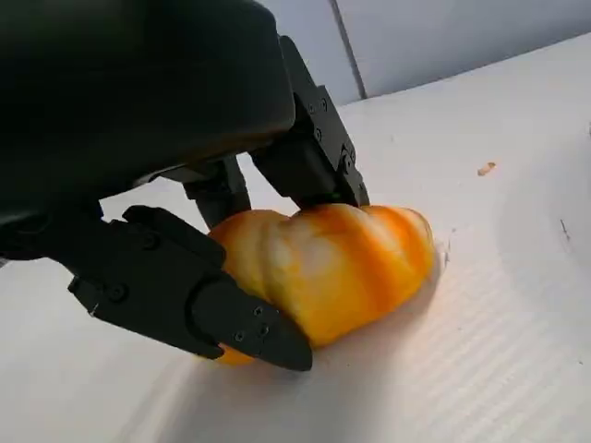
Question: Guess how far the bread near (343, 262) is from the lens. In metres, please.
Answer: Around 0.135 metres.

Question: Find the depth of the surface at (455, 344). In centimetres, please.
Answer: Estimated at 13.0 centimetres.

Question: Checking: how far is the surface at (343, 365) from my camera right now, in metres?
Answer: Depth: 0.142 metres.

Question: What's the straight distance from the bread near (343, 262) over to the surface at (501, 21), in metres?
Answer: 0.411 metres or so.

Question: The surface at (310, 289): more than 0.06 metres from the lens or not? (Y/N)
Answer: Y

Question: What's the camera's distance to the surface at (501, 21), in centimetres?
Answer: About 39.8 centimetres.

